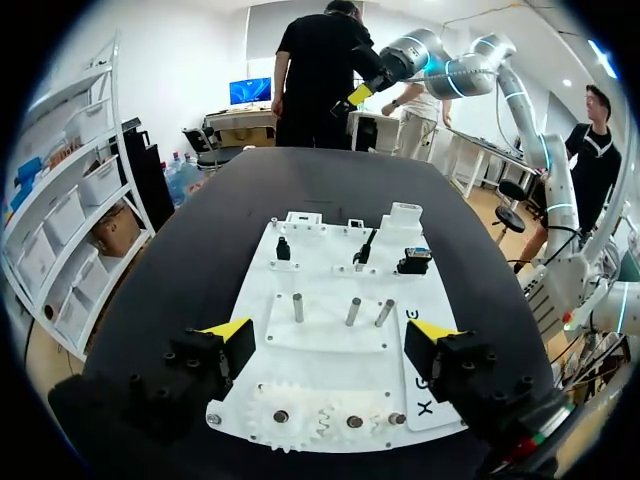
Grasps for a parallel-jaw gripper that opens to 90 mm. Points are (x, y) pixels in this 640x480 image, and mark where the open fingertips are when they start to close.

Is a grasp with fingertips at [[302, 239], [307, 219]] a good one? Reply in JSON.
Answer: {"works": true}

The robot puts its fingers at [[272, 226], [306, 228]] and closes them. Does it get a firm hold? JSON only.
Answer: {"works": false, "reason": "finger_hits_object"}

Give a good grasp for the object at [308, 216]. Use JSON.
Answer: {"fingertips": [[279, 221], [333, 231]]}

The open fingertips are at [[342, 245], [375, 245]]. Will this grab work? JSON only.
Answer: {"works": false, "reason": "misses"}

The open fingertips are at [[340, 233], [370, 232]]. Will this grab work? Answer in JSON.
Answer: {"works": true}

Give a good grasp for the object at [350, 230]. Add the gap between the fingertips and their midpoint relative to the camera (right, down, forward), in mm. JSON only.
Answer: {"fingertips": [[341, 232], [368, 231]], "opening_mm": 42, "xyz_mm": [39, -19, 318]}

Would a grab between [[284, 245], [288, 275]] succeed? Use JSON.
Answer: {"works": true}

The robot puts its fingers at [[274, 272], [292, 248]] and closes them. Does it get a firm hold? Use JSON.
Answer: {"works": true}

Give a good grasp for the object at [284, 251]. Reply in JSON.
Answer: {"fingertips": [[271, 258], [297, 260]]}

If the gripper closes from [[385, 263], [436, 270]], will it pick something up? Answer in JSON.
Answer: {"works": true}

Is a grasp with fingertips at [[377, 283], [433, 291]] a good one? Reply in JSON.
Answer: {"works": false, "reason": "misses"}

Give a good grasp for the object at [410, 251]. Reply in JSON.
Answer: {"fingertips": [[392, 268], [429, 266]]}

